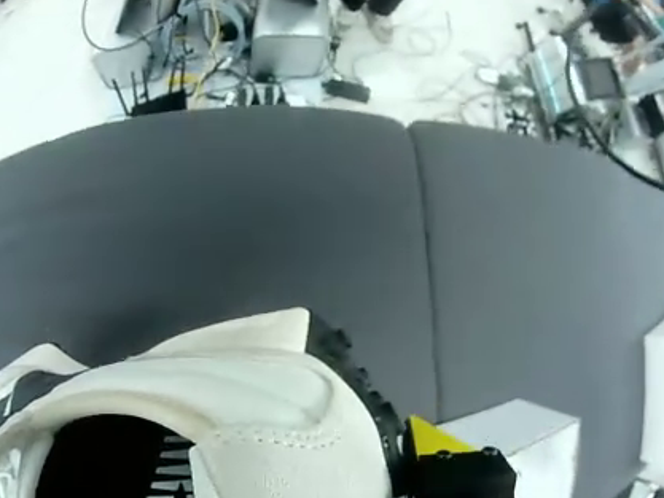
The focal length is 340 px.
- Which is nearer to us in this shot, the surface at <660, 382> or the surface at <349, 37>? Reply in plain English.
- The nearer one is the surface at <660, 382>.
- Tell me how far into the scene the surface at <558, 247> sits, measured from the camera. Reply in plain English.
- It's 38.5 centimetres away.
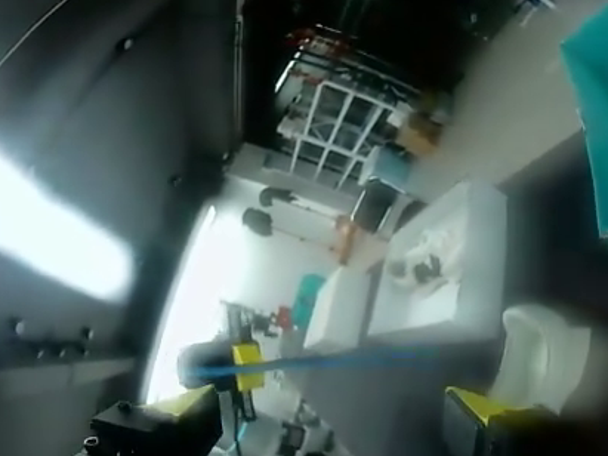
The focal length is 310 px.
- Which is nearer to us in this shot, the surface at <380, 55> or the surface at <515, 136>? Reply in plain English.
- The nearer one is the surface at <515, 136>.
- Tell me how far into the scene the surface at <370, 83> sits, measured from the camera. Reply in plain English.
- It's 309.2 centimetres away.
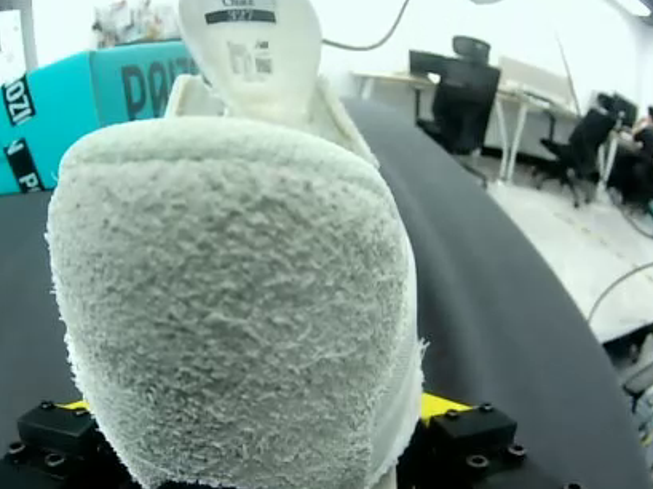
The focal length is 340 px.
- Which is nearer to us in this shot, the surface at <516, 238> or the surface at <372, 107>? Reply in plain English.
- The nearer one is the surface at <516, 238>.
- Tell me how far into the scene the surface at <107, 64> sits, measured from the camera. Reply in plain English.
- It's 26.8 centimetres away.
